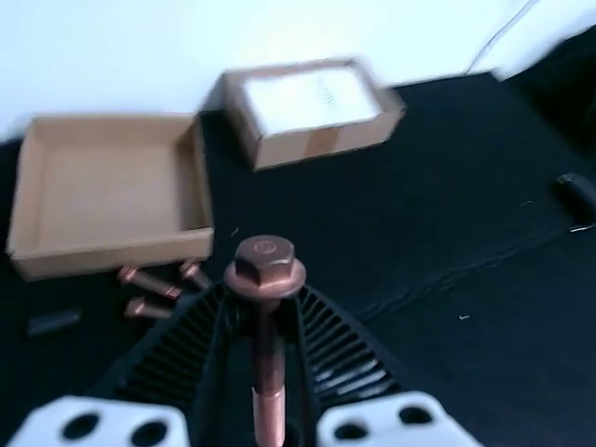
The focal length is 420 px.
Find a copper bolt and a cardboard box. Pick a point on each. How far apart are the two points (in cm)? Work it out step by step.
Copper bolt: pixel (128, 275), depth ≈ 34.8 cm
Cardboard box: pixel (113, 191), depth ≈ 38.4 cm
Difference across the image ≈ 7.7 cm
Depth difference = 38.4 − 34.8 = 3.6 cm
Distance = √(difference across the image² + depth difference²) = √(7.7² + 3.6²) = 8.5 cm
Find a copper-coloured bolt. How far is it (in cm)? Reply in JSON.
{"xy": [137, 307], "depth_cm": 33.4}
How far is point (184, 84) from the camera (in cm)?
46.4
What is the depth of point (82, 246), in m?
0.33
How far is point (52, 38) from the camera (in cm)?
36.7
